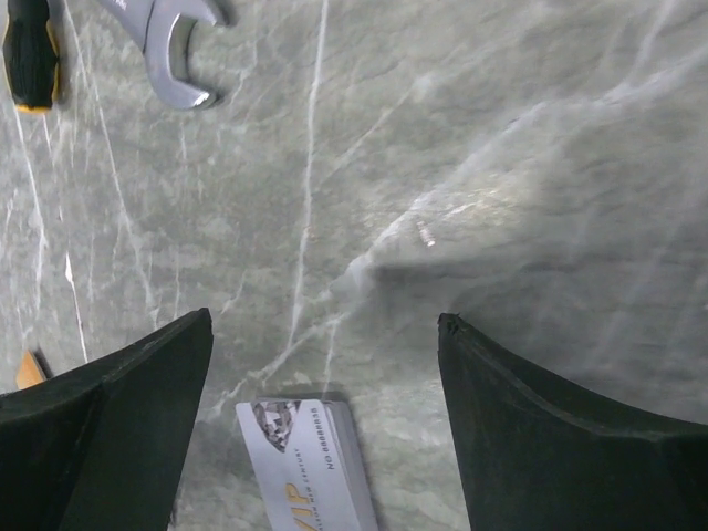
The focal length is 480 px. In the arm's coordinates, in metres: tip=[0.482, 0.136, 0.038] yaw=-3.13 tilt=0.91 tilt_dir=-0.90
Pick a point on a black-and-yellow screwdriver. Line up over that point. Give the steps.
Black-and-yellow screwdriver: pixel (30, 47)
Spot straight below the gripper: (371, 304)
Error right in the picture ≈ -0.204 m
Error up in the picture ≈ 0.111 m
Picture right, in the arm's axes = (cos(yaw), sin(yaw)) = (cos(-3.13), sin(-3.13)) = (-1.000, -0.012)
Picture up, in the arm's axes = (-sin(yaw), cos(yaw)) = (0.012, -1.000)
Move = error right · picture right + error up · picture up = -0.204 · (-1.000, -0.012) + 0.111 · (0.012, -1.000) = (0.205, -0.109) m
Target = tip + move = (0.482, 0.136) + (0.205, -0.109) = (0.687, 0.027) m
Length of the move = √(0.205² + (-0.109)²) = 0.232 m
Lined up before moving (within 0.02 m)? 0.232 ≥ 0.02, so no
